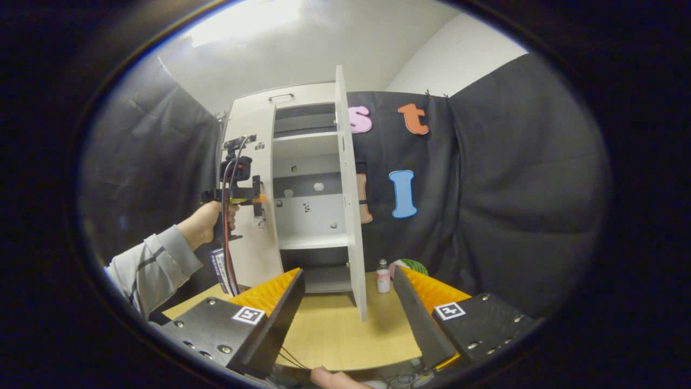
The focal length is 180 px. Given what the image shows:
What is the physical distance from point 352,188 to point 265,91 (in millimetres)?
682

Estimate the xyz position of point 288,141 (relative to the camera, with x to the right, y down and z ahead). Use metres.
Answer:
(-0.231, -0.257, 0.627)

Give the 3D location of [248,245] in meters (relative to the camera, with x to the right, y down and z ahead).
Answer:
(-0.342, 0.183, 0.515)

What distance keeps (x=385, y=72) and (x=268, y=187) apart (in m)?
2.390

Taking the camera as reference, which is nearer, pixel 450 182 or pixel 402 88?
pixel 450 182

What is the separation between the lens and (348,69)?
5.390ft

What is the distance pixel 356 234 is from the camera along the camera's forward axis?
13.48 inches

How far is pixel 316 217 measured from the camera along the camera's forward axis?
2.857 ft

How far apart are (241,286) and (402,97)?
1.543 metres

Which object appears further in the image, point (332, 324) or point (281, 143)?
point (281, 143)

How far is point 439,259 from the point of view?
3.292 feet

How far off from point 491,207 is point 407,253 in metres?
0.611

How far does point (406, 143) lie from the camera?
38.77 inches

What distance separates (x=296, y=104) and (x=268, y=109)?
0.119 metres

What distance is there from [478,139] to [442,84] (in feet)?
2.465

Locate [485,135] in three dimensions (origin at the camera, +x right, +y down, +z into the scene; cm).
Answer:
(84.2, -43.6, 72.5)

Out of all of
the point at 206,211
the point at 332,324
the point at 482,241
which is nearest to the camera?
the point at 206,211

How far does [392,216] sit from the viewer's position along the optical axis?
98.2cm

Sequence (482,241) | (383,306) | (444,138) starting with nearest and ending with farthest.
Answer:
(383,306) < (482,241) < (444,138)

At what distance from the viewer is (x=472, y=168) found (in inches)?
34.20

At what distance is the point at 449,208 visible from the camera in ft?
3.231

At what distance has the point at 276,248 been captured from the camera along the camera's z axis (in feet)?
1.698
